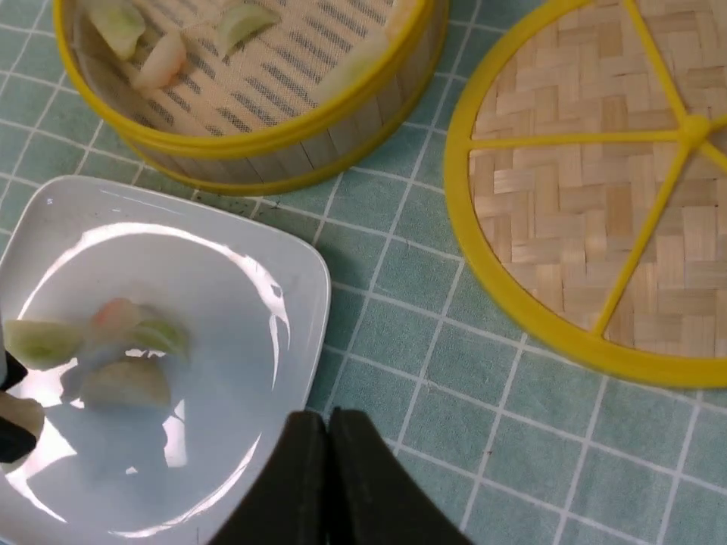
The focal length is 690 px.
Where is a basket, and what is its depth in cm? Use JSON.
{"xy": [260, 142], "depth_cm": 40.4}
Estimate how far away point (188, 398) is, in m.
0.441
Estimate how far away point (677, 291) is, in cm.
36.8
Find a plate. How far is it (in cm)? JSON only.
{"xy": [135, 475], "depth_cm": 43.7}
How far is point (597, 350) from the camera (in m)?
0.376
